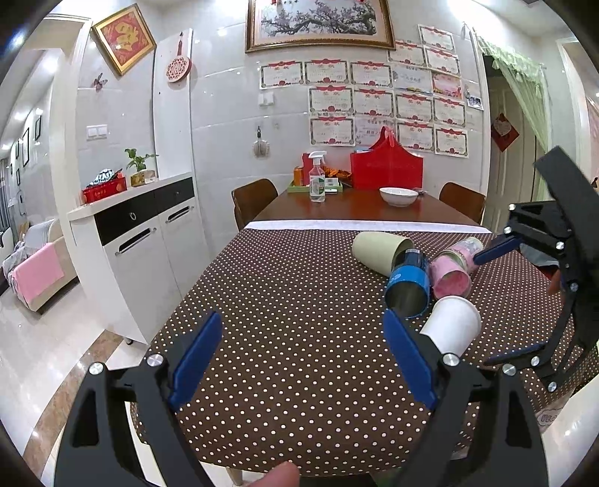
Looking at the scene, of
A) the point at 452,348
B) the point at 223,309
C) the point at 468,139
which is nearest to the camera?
the point at 452,348

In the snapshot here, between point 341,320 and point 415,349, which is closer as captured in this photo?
point 415,349

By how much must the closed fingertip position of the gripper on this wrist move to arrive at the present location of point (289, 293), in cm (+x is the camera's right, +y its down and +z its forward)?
(-1.9, 3.6, 24.7)

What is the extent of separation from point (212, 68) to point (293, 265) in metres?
1.570

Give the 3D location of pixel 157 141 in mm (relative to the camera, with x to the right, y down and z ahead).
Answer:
(-1094, -826, 1355)

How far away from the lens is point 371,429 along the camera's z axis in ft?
0.525

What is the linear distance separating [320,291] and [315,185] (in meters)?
0.654

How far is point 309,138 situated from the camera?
1312mm

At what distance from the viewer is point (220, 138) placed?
1.358m

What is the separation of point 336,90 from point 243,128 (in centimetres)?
64.3

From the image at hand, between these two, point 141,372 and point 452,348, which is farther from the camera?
point 452,348

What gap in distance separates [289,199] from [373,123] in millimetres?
770

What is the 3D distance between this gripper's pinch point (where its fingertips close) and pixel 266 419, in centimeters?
14.1

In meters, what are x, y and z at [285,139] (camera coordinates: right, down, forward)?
(-0.103, -0.697, 1.332)

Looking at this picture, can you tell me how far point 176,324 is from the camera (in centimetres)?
29.9

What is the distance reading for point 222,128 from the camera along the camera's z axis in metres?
1.327

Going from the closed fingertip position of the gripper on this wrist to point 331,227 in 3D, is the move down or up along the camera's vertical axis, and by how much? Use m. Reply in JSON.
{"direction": "up", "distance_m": 0.102}

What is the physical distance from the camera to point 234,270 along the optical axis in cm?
44.8

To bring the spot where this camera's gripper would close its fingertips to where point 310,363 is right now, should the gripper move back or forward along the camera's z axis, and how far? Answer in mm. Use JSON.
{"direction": "forward", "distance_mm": 114}

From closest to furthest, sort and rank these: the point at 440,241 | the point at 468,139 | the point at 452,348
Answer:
1. the point at 452,348
2. the point at 440,241
3. the point at 468,139

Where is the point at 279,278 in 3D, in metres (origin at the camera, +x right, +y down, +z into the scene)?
(-0.040, 0.051, 0.415)

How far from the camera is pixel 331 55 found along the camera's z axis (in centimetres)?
104.8

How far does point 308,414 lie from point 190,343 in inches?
6.56

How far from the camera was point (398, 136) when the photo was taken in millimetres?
1231

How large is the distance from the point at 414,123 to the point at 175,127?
1638mm

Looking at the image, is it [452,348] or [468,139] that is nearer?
[452,348]

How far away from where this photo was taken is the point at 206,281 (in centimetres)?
41.0
